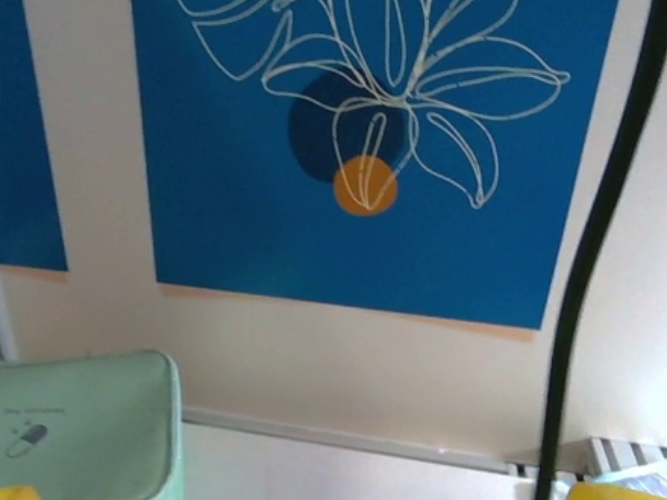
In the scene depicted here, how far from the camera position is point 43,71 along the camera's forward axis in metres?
0.591

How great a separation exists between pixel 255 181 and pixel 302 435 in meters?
0.286

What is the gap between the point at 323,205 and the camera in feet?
1.972

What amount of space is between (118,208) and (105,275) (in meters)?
0.088

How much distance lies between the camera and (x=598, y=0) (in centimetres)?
50.0

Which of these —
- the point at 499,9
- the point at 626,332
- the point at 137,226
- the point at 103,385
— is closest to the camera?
the point at 499,9

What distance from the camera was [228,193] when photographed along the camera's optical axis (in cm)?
61.2

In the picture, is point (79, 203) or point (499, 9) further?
point (79, 203)

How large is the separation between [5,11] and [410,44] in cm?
39.0

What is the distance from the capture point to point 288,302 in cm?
64.9

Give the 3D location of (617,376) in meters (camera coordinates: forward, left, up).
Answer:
(0.623, -0.292, -0.131)

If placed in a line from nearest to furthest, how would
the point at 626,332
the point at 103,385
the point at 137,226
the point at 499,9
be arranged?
the point at 499,9 < the point at 103,385 < the point at 626,332 < the point at 137,226

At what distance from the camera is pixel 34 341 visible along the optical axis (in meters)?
0.728

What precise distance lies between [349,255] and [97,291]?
11.97 inches

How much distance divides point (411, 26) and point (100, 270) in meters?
0.422

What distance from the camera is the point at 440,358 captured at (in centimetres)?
64.6

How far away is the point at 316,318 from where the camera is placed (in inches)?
25.64

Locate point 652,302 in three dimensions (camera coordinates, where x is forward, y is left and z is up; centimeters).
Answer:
(58.6, -30.5, -5.1)

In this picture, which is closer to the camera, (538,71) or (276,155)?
(538,71)

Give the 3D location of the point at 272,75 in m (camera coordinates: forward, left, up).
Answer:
(0.561, 0.057, 0.161)

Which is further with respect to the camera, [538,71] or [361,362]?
[361,362]

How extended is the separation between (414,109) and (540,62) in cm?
10.9

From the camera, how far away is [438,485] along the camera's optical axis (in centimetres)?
57.4
